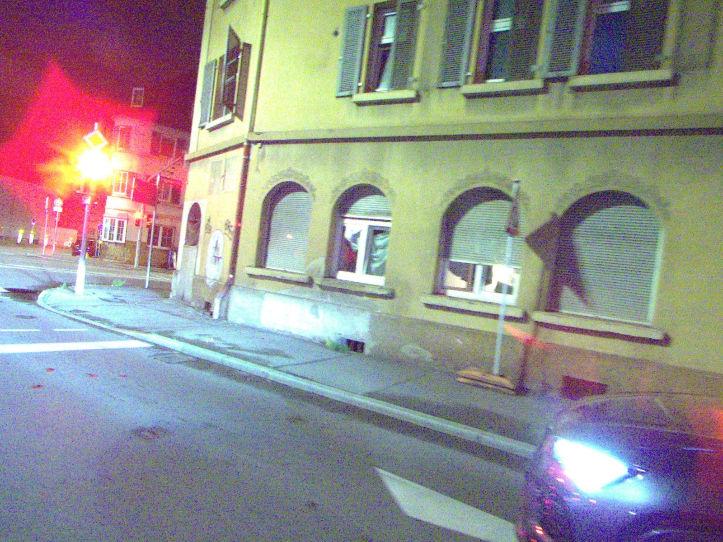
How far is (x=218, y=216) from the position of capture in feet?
36.1

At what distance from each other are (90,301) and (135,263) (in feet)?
62.9

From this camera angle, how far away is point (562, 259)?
6762mm

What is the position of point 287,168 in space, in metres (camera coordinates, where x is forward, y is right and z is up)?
(9.27, -1.52, 2.03)

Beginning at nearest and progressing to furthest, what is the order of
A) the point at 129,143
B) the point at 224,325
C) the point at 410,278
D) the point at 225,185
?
the point at 410,278 < the point at 224,325 < the point at 225,185 < the point at 129,143

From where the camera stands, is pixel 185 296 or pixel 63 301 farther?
pixel 185 296

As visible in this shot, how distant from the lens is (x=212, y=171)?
11.5 m

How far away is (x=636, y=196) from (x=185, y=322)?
8536mm

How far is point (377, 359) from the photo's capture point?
7696 mm

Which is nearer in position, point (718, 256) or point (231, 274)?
point (718, 256)

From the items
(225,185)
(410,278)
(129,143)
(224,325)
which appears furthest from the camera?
(129,143)

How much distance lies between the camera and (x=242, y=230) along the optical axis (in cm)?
981

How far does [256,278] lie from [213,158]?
152 inches

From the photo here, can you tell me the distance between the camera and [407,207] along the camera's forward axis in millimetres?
7866

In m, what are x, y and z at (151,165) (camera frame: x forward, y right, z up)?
(31.71, -14.61, 7.06)

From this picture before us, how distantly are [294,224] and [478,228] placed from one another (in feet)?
12.7

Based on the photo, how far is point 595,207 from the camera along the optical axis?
6615mm

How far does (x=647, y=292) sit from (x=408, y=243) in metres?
3.68

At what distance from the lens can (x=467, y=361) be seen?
7110 mm

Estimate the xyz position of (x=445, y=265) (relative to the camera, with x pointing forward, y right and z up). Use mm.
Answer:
(7783, 1476, 89)

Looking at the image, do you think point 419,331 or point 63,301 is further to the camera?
point 63,301

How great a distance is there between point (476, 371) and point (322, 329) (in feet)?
10.3

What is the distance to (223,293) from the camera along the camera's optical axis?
10.0 metres
